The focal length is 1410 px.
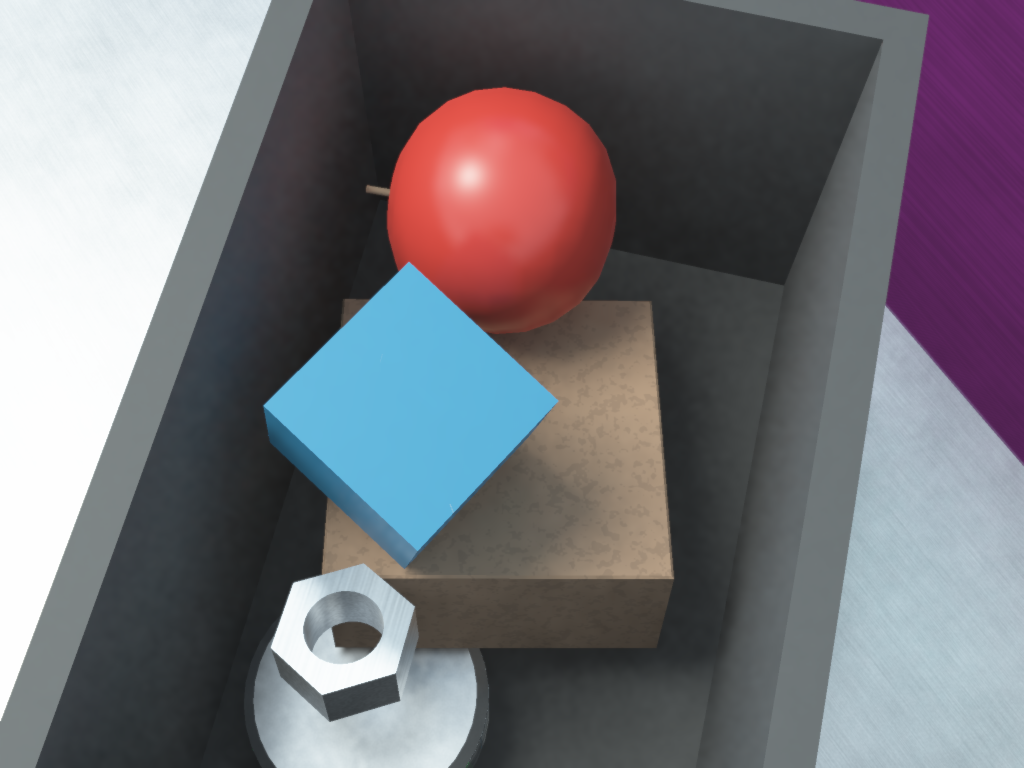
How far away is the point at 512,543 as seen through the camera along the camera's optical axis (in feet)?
1.476

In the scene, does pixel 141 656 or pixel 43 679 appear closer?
pixel 43 679

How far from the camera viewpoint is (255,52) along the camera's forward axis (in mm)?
430

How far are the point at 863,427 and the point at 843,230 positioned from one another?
0.073 m

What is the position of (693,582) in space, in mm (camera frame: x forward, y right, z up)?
(538, 69, -76)

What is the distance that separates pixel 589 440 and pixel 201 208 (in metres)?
0.150

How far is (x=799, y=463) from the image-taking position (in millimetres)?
409

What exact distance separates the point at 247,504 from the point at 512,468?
0.323 feet

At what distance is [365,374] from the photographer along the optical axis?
0.396 m

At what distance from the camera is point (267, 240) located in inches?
17.59

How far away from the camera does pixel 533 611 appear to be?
46.3 centimetres

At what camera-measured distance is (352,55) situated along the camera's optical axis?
0.502 meters

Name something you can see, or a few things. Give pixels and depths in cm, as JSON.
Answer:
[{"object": "nut", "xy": [330, 609], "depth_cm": 43.7}]

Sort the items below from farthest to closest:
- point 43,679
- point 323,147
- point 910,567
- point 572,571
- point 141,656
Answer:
point 910,567 → point 323,147 → point 572,571 → point 141,656 → point 43,679

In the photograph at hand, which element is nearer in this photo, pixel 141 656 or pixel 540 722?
pixel 141 656

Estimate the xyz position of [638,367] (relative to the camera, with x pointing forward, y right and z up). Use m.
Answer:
(0.490, 0.044, 0.006)

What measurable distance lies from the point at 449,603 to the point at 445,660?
0.134 feet

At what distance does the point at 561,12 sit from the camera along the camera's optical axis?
458mm
